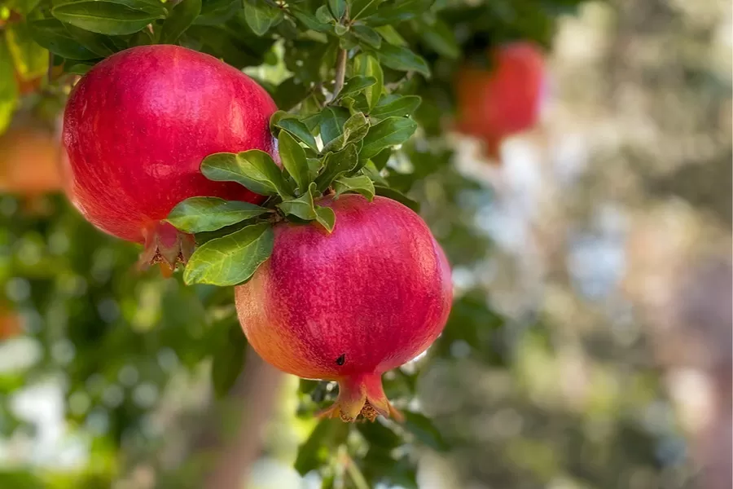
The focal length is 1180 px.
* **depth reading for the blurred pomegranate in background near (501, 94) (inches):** 37.4
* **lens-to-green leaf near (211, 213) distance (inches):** 18.8
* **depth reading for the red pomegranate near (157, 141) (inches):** 18.8
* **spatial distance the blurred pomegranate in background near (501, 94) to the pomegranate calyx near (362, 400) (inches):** 19.7
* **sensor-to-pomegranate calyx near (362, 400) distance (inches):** 19.6
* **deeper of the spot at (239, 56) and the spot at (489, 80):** spot at (489, 80)
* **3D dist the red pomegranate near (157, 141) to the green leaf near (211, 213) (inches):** 1.4
